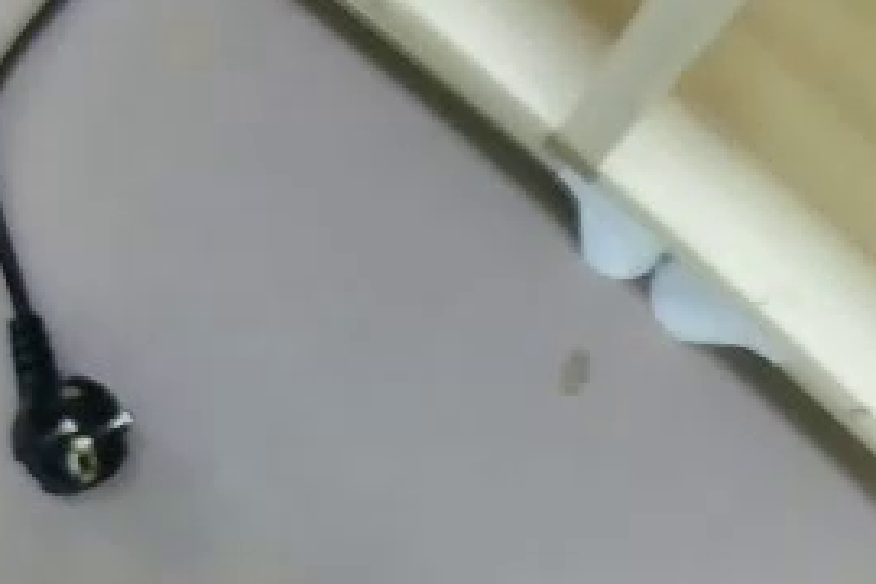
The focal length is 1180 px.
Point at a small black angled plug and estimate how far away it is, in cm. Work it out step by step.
Pixel: (73, 423)
Endpoints: (14, 444), (84, 376)
Span in the image = sqrt((84 - 14)**2 + (444 - 376)**2) = 98 px
Actual span ~ 3.2 cm
Depth = focal length * actual span / span in the image = 1180 * 3.2 / 98 = 38.5 cm
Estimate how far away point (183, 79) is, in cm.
41.8
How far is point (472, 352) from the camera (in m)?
0.420
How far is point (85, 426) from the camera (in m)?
0.361
